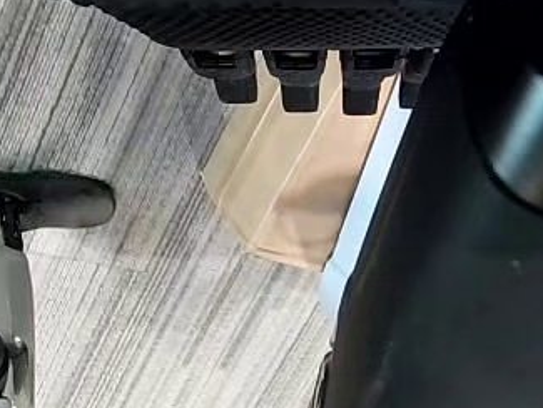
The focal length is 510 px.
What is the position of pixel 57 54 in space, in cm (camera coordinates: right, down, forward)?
(-22.6, -16.1, 56.1)

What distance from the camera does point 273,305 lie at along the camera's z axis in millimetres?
864

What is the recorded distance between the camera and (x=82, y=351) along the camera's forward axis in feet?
2.554

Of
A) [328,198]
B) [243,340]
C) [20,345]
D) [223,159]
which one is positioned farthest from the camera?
[243,340]

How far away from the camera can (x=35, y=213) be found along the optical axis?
0.603 metres

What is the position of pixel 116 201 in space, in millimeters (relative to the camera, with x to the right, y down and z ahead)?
(-190, -4, 665)

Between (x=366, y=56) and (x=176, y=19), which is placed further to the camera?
(x=366, y=56)

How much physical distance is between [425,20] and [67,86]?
57.1cm

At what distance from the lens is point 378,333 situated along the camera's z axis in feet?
0.234

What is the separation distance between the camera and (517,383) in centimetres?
6.3

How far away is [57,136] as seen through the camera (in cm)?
60.8

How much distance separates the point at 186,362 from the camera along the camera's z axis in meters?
0.858

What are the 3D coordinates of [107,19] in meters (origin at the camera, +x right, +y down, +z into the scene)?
(-0.175, -0.199, 0.555)

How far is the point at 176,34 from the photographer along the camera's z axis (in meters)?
0.101

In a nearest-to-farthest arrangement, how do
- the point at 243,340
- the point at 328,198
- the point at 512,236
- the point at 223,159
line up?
the point at 512,236 → the point at 328,198 → the point at 223,159 → the point at 243,340

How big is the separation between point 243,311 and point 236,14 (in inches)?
31.07

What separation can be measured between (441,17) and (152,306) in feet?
2.471

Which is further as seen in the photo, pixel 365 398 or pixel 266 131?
pixel 266 131

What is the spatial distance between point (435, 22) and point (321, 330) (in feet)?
2.981

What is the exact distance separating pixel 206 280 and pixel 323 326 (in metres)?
0.268

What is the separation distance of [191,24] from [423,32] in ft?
0.144

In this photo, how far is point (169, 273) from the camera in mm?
760

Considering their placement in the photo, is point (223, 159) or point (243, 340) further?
point (243, 340)
